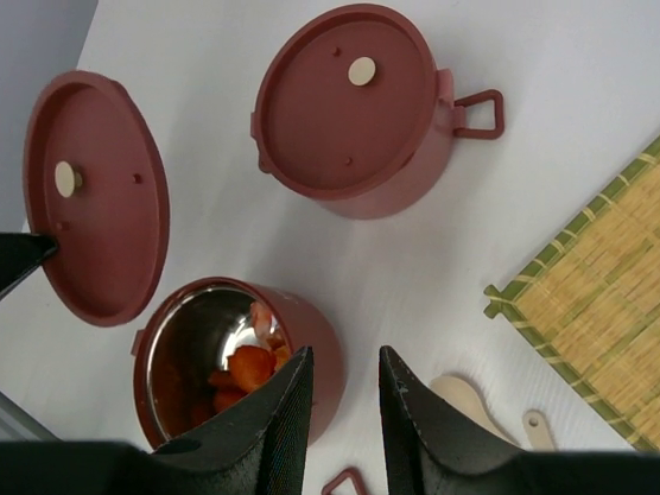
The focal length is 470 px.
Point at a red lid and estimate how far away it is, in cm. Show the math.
Position in the image: (91, 153)
Edges: (77, 72), (115, 324)
Apparent size = sqrt((115 - 77)^2 + (324 - 72)^2) = 255 px
True size ≈ 14.1 cm
Depth = focal length * true size / apparent size = 470 * 14.1 / 255 = 26.0 cm
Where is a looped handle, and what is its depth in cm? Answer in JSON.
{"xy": [350, 474], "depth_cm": 37.1}
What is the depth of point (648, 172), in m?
0.305
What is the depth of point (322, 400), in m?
0.337
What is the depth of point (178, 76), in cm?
50.1
